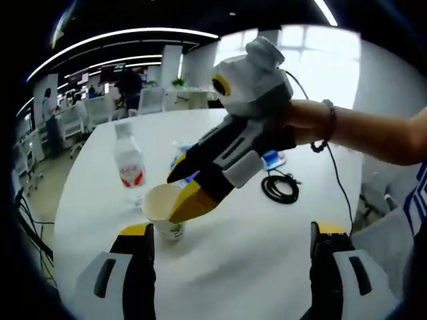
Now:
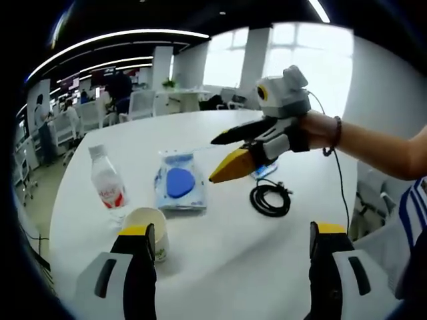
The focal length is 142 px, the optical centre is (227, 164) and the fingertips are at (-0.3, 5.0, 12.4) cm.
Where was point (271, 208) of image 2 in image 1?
[282, 195]
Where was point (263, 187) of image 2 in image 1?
[273, 177]
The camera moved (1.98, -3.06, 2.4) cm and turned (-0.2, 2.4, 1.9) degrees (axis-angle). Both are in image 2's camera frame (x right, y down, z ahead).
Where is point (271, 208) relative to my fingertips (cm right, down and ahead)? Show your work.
Match in image 1: (282, 195)
Lens distortion: small
Without the rotation = (282, 195) rotated by (0.2, -2.4, -1.9) degrees = (276, 192)
Shift in y = 192 - 208 = -16 px
Pixels from centre = 192 - 164 = 28 px
Depth = (focal length * move down - pixels from centre * move ahead) / shift = (142 * (-3.06) - 28 * 2.4) / (-16) = (-434.52 - 67.2) / (-16) = -501.72 / (-16) = 31.4 cm
Right of the camera ≈ 10.5 cm
Down from the camera ≈ 10.4 cm
From the fingertips = (right, down, depth) - fingertips = (10.5, 10.4, 31.4) - (-0.3, 5.0, 12.4) = (10.8, 5.4, 19.0) cm
Would closing now pinch that exact spot? no
